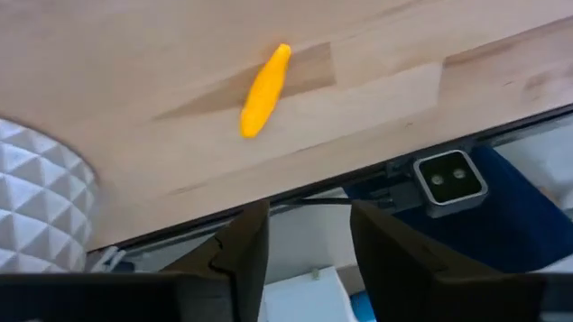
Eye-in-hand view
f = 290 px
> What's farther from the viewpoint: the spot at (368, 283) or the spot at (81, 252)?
the spot at (81, 252)
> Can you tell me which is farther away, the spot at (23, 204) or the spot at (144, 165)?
the spot at (144, 165)
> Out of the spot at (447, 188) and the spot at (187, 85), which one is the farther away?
the spot at (447, 188)
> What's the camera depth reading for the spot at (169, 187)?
around 24.1 cm
